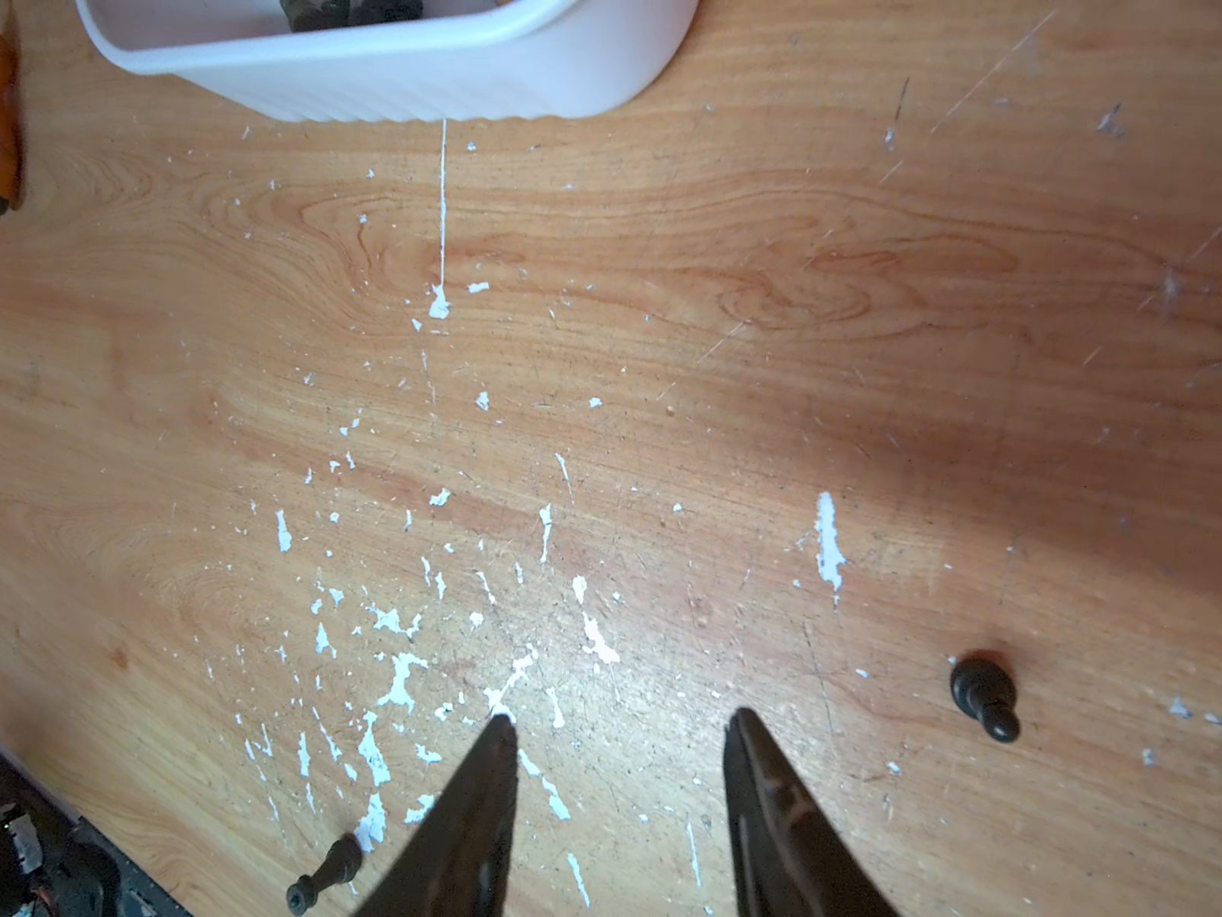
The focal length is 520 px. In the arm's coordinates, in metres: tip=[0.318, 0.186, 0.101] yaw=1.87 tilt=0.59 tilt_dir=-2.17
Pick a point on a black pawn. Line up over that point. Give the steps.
Black pawn: pixel (984, 694)
Spot straight below the gripper: (726, 603)
Error right in the picture ≈ 0.072 m
Error up in the picture ≈ -0.011 m
Picture right, in the arm's axes = (cos(yaw), sin(yaw)) = (cos(1.87), sin(1.87)) = (-0.295, 0.956)
Picture up, in the arm's axes = (-sin(yaw), cos(yaw)) = (-0.956, -0.295)
Move = error right * picture right + error up * picture up = 0.072 * (-0.295, 0.956) + (-0.011) * (-0.956, -0.295) = (-0.011, 0.072) m
Target = tip + move = (0.318, 0.186) + (-0.011, 0.072) = (0.307, 0.258) m
Length of the move = sqrt((-0.011)^2 + 0.072^2) = 0.073 m
Lined up already (within 0.02 m)? 0.073 >= 0.02, so no
